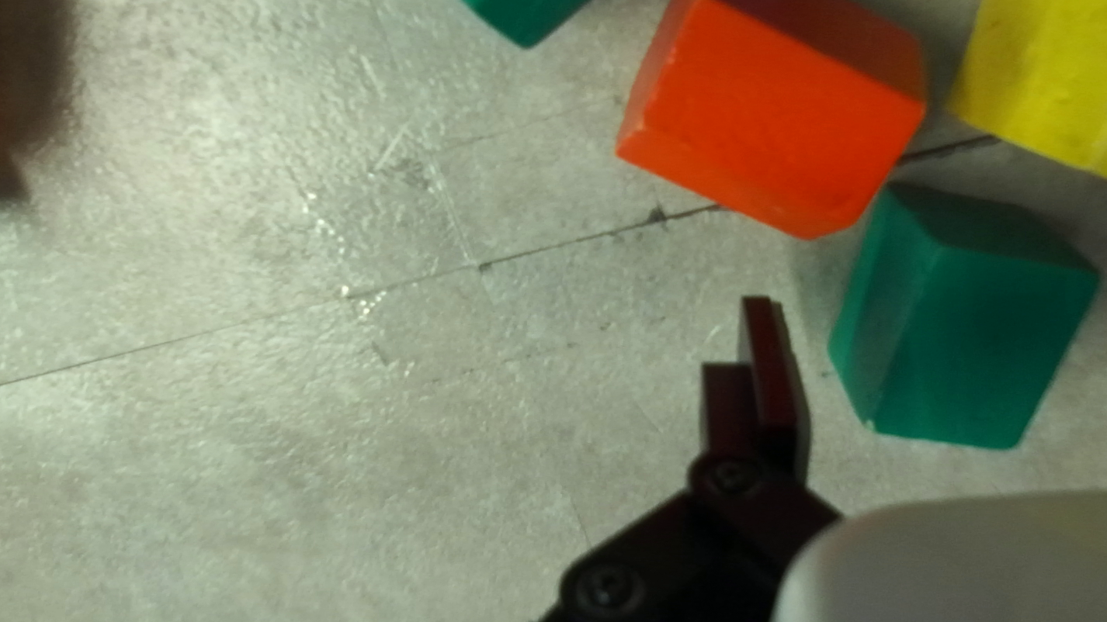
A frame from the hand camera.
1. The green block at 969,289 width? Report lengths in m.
About 0.043 m.
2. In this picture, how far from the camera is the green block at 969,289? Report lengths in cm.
About 14.7 cm.
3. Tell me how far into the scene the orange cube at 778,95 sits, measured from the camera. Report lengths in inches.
About 5.0 in.
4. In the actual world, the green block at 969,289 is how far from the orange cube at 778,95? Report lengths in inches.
About 2.0 in.
